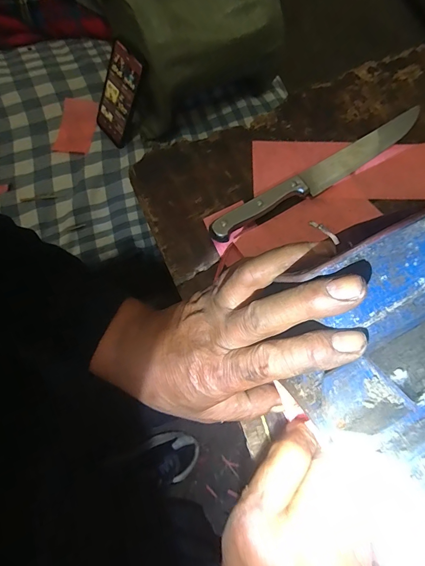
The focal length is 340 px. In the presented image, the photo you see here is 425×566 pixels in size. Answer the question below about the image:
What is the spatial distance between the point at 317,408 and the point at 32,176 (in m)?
0.595

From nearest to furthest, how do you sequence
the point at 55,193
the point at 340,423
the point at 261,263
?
the point at 340,423 → the point at 261,263 → the point at 55,193

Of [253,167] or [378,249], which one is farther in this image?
[253,167]

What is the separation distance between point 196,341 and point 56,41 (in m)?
0.750

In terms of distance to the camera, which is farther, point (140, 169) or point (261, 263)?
point (140, 169)

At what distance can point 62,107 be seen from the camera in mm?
615

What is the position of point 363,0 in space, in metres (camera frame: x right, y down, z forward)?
(0.537, -1.005, 1.146)

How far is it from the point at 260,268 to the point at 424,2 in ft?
4.836

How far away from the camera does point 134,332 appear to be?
0.878 feet

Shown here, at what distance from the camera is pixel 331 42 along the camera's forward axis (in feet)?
3.959

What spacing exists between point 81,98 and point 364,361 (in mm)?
668

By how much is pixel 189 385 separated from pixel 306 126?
323mm

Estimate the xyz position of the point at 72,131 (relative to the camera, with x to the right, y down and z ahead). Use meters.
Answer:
(-0.257, -0.277, 0.598)

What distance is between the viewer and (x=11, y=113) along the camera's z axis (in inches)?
24.14

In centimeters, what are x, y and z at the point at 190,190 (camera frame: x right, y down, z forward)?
(-2.4, -10.2, 36.7)

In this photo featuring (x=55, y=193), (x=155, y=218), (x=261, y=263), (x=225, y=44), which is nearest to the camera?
(x=261, y=263)

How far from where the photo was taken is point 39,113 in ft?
2.022

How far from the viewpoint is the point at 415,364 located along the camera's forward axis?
179 millimetres

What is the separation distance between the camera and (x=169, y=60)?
467 millimetres

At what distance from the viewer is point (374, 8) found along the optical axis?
45.45 inches

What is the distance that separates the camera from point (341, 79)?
1.333ft

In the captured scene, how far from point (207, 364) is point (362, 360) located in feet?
0.299

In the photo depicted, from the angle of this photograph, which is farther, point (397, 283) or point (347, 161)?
point (347, 161)
